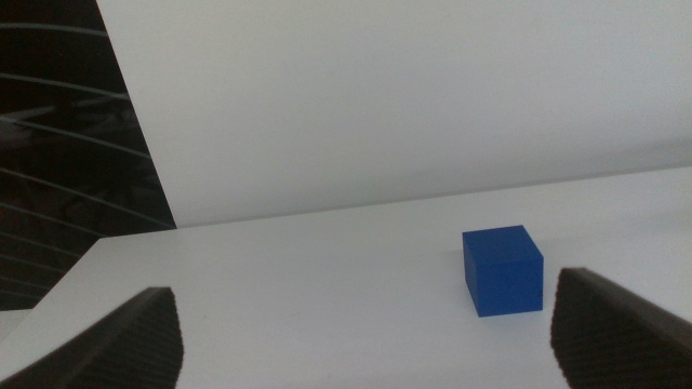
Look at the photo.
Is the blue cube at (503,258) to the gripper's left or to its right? Right for the blue cube at (503,258).
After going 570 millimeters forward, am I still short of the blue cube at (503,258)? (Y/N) N
